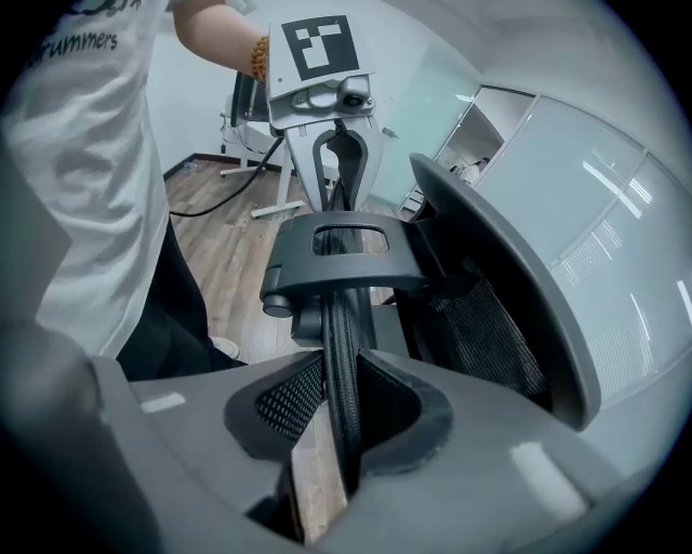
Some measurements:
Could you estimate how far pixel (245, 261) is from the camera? The depth is 123.9 cm.
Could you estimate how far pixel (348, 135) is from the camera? The depth is 14.7 cm.
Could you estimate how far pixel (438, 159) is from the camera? The depth is 231.1 cm.
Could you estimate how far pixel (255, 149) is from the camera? The depth is 149.3 cm.
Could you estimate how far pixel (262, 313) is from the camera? The depth is 107.0 cm.
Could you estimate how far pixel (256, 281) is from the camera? The depth is 118.5 cm.
